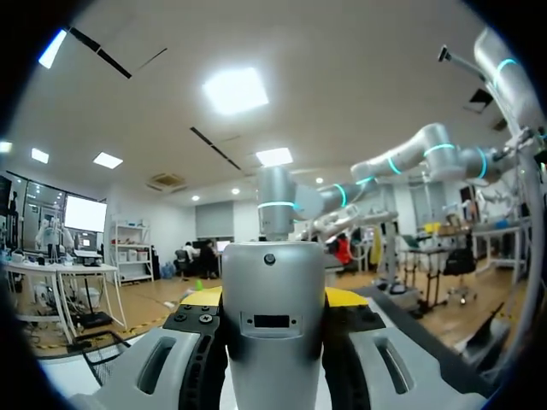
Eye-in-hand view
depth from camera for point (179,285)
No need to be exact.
Approximately 3.65 meters
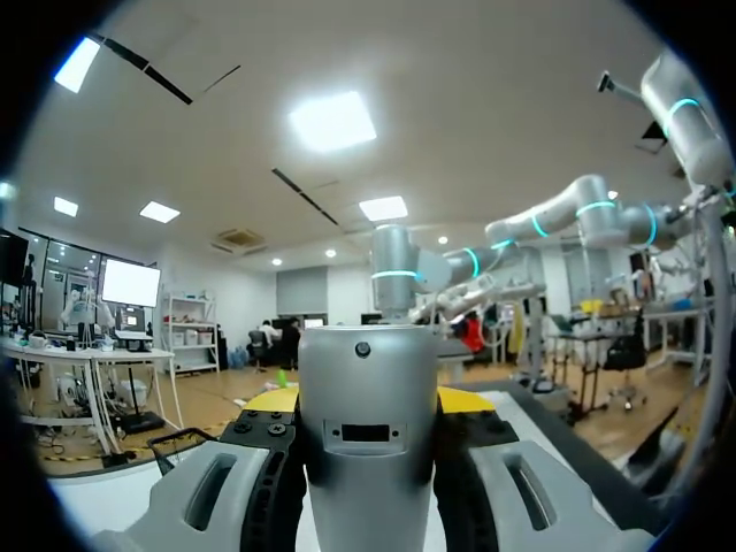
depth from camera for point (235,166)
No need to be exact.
Approximately 2.08 meters
